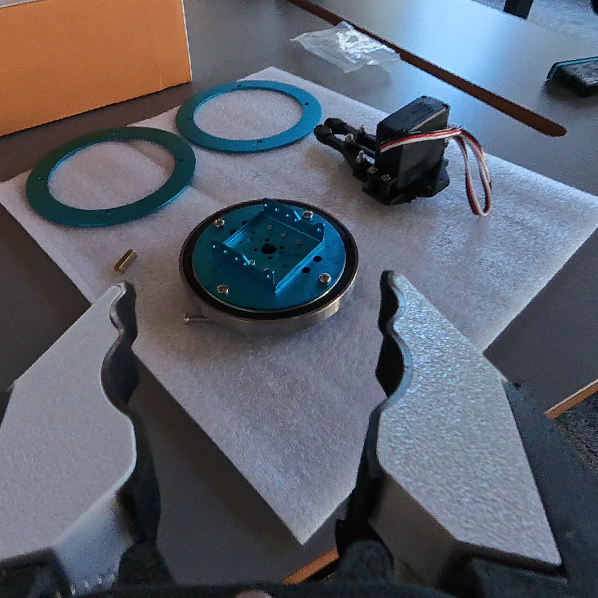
Along the camera's viewing axis, the surface at (364, 286) is 24 cm out.
The surface at (6, 295) appears at a camera distance of 23 cm.
The estimated depth of the surface at (331, 33) from the camera is 45 cm.
The actual distance between the surface at (217, 375) and the surface at (544, 111) is close to 35 cm.
The camera is separated from the surface at (544, 111) by 38 cm.
The camera sees the surface at (207, 43) at a depth of 48 cm.
